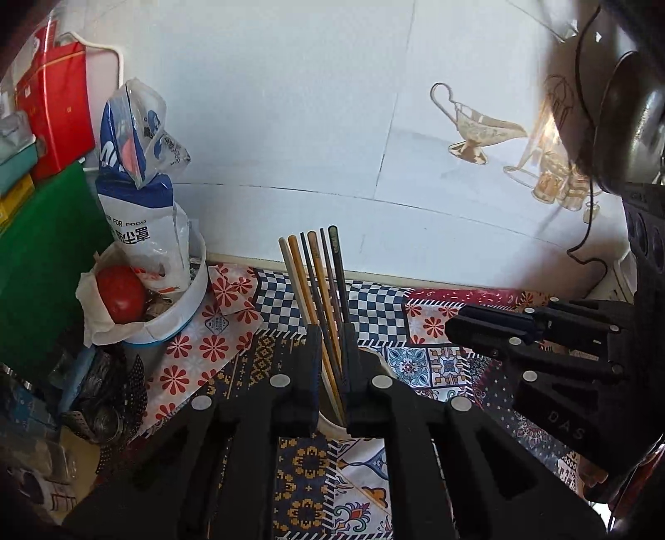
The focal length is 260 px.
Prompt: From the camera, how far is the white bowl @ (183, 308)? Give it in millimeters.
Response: 258mm

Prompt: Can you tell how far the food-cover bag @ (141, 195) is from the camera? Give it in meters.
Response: 0.17m

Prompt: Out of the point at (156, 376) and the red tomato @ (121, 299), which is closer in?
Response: The red tomato @ (121, 299)

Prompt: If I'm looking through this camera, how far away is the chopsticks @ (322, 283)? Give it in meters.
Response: 0.22m

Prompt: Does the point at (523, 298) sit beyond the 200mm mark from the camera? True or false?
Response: True

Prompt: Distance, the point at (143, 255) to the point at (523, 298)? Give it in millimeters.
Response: 610mm

